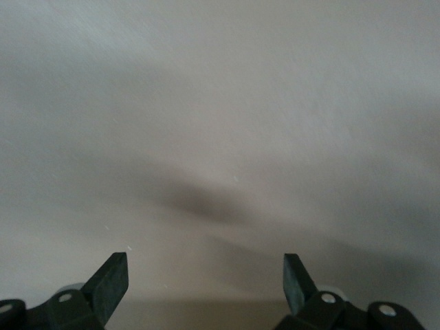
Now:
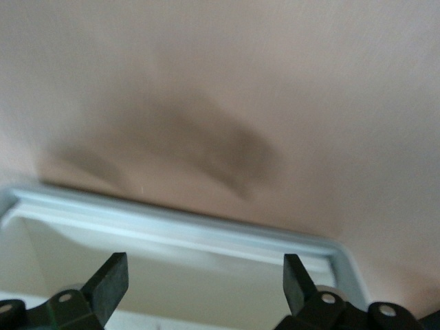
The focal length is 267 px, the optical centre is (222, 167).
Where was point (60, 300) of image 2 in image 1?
on the gripper
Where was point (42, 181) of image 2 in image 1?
out of view
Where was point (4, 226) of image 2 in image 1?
out of view
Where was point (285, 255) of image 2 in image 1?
on the gripper
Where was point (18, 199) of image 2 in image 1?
out of view
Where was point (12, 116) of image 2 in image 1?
out of view
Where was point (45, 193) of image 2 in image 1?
out of view
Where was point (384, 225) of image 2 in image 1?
out of view
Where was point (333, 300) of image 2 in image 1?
on the gripper
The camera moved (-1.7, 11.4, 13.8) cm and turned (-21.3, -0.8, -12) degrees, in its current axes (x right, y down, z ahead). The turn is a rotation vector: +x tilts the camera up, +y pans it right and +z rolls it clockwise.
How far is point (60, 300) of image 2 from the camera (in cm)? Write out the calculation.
Same point in image 1: it moves with the camera, so can't triangulate
Depth: about 10.2 cm
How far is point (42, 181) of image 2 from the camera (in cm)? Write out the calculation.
Same point in image 1: out of view, so can't triangulate
Depth: about 22.0 cm
